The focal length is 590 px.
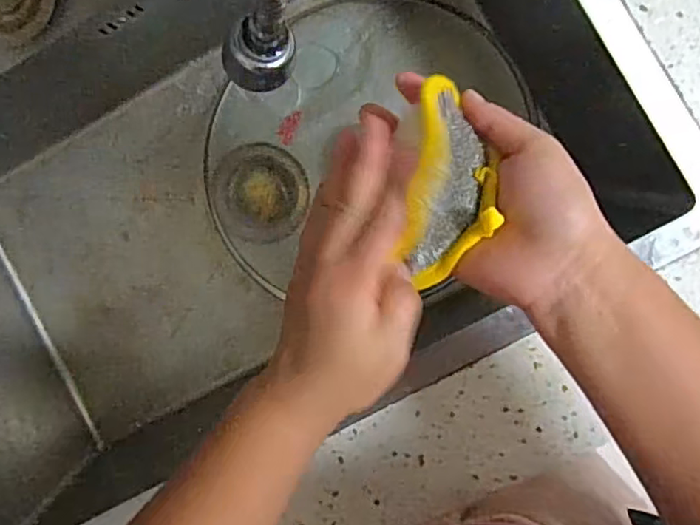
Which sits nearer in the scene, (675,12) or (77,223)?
(675,12)

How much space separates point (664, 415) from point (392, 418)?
227mm

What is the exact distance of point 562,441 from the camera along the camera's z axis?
0.470 m

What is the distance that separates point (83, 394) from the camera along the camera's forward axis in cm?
68.7

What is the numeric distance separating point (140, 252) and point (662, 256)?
1.701ft

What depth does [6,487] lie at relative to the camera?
21.80 inches

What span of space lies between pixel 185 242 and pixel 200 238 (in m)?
0.019

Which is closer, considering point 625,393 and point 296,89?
point 625,393

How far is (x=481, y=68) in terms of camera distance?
574mm

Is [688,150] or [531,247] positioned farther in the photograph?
[688,150]

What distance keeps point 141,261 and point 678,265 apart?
0.527m

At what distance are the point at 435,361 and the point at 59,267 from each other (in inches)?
18.31

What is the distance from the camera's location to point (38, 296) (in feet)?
2.245

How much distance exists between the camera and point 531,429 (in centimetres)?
47.1

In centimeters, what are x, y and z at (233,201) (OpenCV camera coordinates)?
(-13.4, -7.1, 66.0)

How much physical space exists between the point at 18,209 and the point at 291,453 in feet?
1.714

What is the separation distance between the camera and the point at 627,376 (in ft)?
0.931

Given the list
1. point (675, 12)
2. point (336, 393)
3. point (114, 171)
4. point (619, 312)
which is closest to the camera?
point (619, 312)

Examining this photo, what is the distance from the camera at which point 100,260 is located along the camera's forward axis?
2.220 ft

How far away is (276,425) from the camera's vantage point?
0.321m

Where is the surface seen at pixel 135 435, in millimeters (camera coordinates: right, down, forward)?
(-244, 190, 682)

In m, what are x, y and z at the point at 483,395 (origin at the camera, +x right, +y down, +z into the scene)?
(0.097, 0.096, 0.469)

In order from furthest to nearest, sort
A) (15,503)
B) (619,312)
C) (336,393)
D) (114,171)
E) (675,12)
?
1. (114,171)
2. (15,503)
3. (675,12)
4. (336,393)
5. (619,312)
